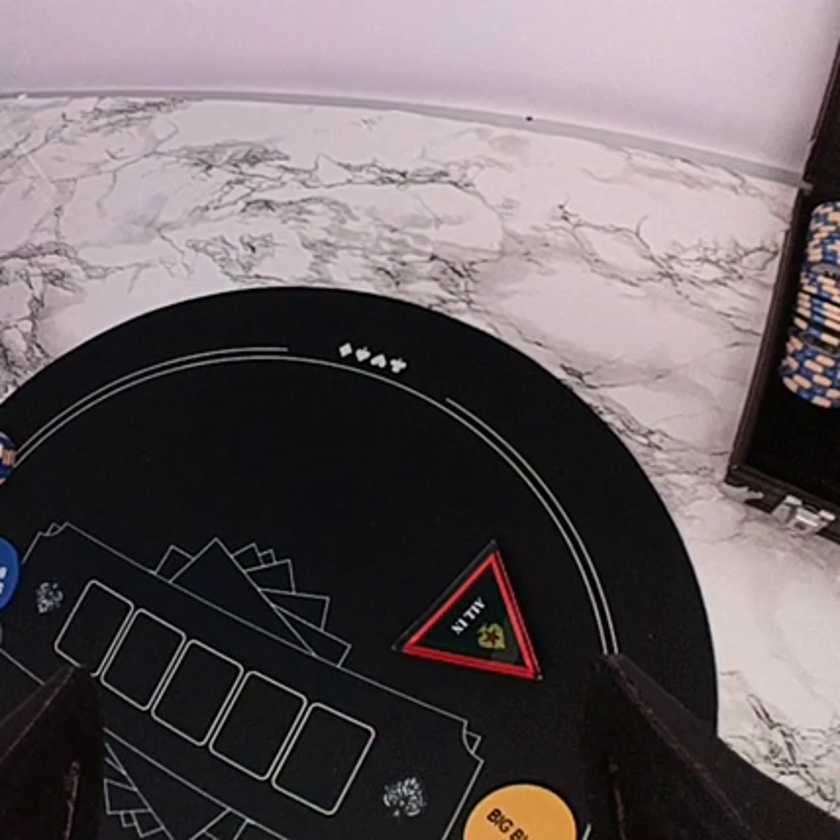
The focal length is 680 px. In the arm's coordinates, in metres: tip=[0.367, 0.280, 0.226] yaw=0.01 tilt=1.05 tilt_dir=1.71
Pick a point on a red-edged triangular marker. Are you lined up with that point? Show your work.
Red-edged triangular marker: at (473, 629)
Spot straight below the gripper: (443, 738)
Gap right in the picture ≈ 0.016 m
Gap up in the picture ≈ 0.050 m
Picture right, in the arm's axes = (cos(yaw), sin(yaw)) = (cos(0.01), sin(0.01)) = (1.000, 0.010)
Picture up, in the arm's axes = (-sin(yaw), cos(yaw)) = (-0.010, 1.000)
Move = gap right · picture right + gap up · picture up = 0.016 · (1.000, 0.010) + 0.050 · (-0.010, 1.000) = (0.015, 0.050) m
New position = tip + move = (0.367, 0.280) + (0.015, 0.050) = (0.382, 0.330) m
Distance to move = √(0.015² + 0.050²) = 0.052 m
Lined up (within 0.02 m)? 0.052 ≥ 0.02, so no
